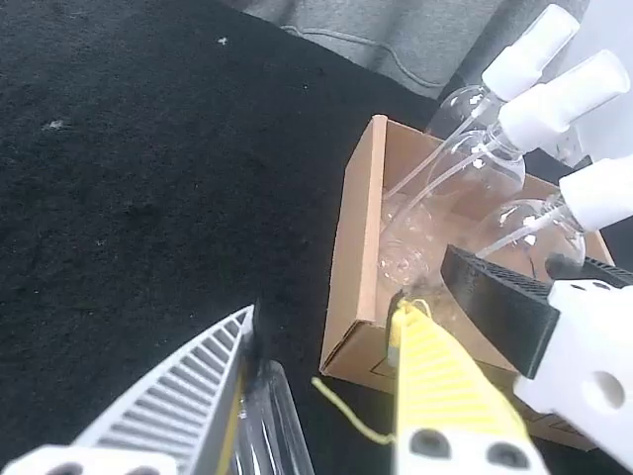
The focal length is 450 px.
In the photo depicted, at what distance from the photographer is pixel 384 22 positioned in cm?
57.7

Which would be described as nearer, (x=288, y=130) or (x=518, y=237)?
(x=518, y=237)

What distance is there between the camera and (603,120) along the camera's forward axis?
113.0cm

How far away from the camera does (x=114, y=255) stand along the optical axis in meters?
0.230

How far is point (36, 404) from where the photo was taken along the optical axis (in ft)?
0.583

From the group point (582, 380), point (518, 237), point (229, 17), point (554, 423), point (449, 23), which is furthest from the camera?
point (449, 23)

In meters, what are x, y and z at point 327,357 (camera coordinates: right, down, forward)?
(0.011, 0.060, 0.212)

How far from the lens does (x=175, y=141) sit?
29.8 cm

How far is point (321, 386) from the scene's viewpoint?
0.711ft

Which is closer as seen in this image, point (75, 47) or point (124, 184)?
point (124, 184)

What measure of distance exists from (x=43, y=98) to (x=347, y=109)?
0.757 ft

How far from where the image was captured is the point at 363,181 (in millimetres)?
258

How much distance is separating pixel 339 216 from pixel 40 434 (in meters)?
0.198

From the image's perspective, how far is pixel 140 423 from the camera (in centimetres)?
8.2

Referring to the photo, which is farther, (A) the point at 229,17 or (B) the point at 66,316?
(A) the point at 229,17

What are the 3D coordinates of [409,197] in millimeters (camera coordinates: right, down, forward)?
(61, -20, 262)

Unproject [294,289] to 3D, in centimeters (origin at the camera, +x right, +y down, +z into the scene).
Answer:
(-0.6, 3.3, 25.1)

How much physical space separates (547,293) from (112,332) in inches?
7.09

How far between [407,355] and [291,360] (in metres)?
0.121

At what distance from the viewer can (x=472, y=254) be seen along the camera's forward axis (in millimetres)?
192

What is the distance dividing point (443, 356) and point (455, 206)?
0.142 m

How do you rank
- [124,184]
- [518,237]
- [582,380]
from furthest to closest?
[124,184], [518,237], [582,380]

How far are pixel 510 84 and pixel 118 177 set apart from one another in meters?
0.217
